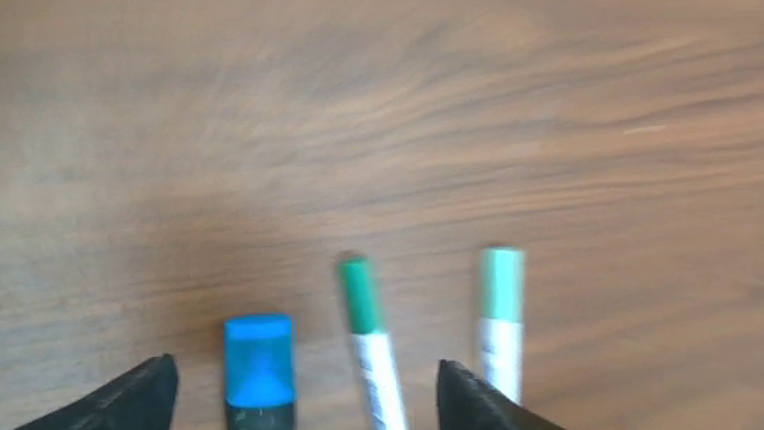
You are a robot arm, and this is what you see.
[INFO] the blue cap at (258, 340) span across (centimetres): 2.5
